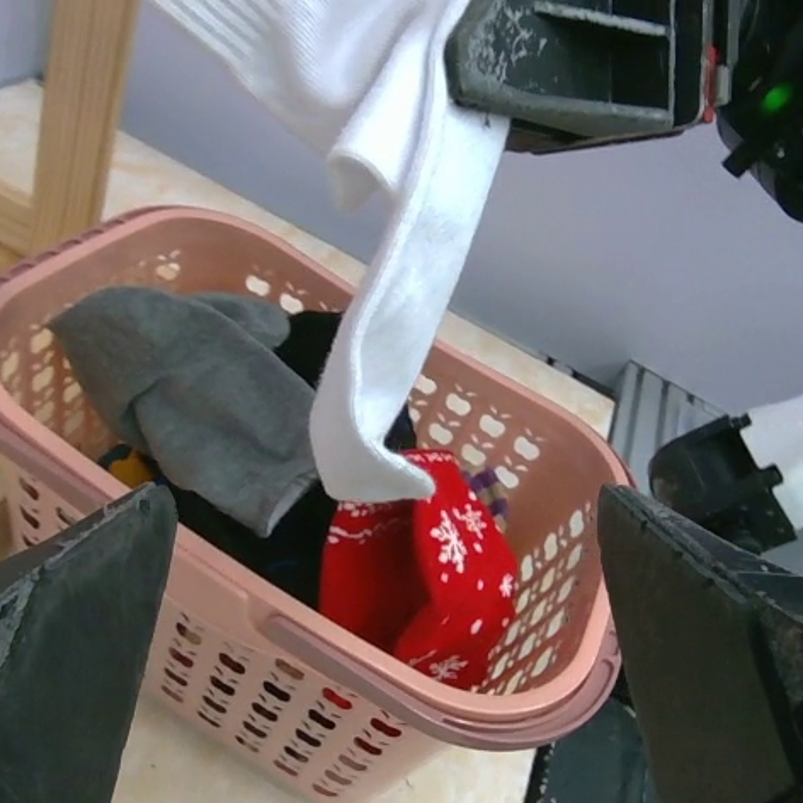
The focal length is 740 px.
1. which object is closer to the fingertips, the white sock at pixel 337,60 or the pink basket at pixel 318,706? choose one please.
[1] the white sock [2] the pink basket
1
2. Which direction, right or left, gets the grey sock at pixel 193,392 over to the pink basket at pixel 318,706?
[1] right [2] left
1
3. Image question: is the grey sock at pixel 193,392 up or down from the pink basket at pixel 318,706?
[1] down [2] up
2
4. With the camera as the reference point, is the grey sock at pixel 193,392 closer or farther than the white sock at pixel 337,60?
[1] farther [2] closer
1
